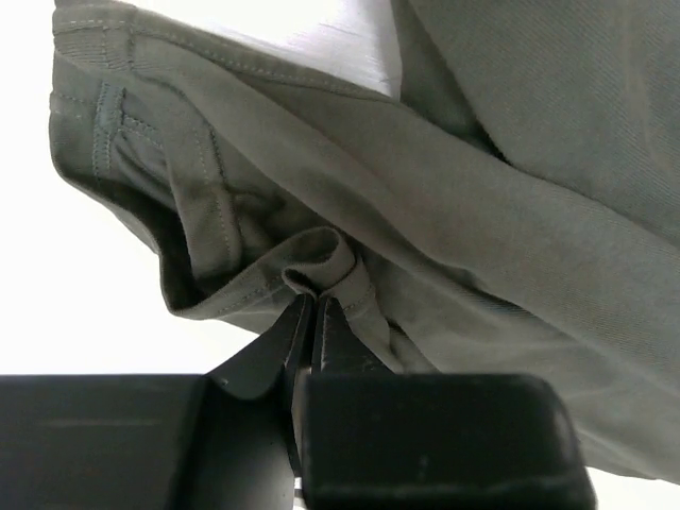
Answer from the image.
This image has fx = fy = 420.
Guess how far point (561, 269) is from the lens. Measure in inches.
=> Roughly 4.9 inches.
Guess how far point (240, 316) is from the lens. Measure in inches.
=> Roughly 7.0 inches.
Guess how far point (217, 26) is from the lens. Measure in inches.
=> Roughly 4.9 inches.
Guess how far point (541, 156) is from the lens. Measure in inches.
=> Roughly 4.5 inches.
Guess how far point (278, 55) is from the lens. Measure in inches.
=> Roughly 5.0 inches.
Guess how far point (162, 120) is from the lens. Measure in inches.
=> Roughly 5.4 inches.
